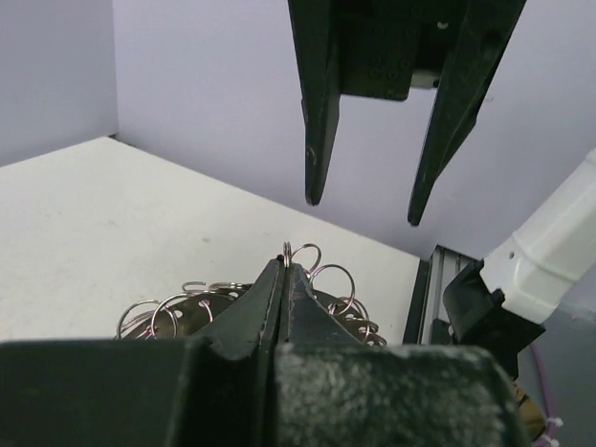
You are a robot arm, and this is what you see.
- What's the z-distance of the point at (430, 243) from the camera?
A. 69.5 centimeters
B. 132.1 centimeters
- A
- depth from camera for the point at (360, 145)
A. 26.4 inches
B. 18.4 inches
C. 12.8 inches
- A
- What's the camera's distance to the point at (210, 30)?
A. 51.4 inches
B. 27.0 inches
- B
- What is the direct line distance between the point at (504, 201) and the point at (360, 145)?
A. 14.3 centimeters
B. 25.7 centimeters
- B
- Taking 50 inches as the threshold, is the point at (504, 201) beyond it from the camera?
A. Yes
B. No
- B
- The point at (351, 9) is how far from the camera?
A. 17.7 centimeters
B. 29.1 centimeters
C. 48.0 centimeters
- A
